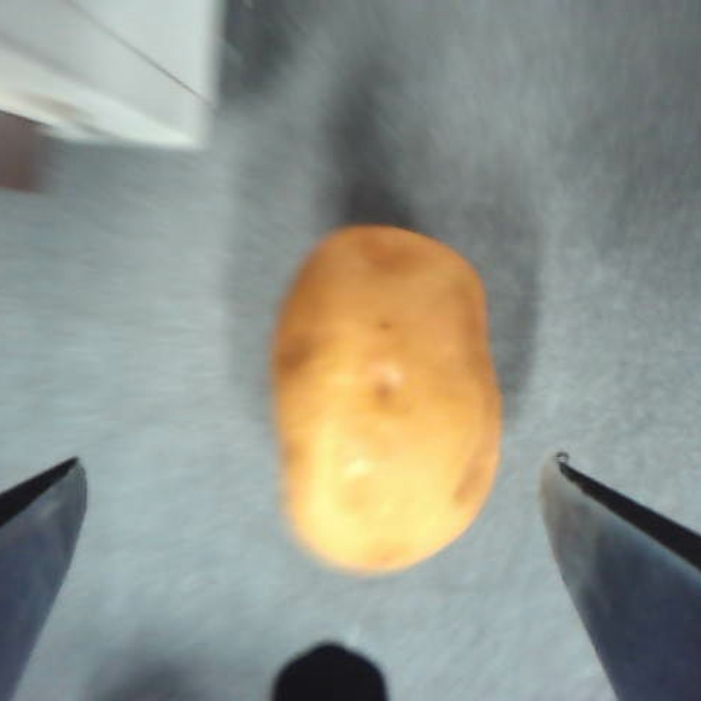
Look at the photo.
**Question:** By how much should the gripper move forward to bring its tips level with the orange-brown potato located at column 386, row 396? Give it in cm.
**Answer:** 2.3 centimetres.

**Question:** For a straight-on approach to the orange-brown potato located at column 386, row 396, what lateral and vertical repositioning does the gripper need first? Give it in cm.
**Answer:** 1.5 centimetres to the right; 0.7 centimetres up.

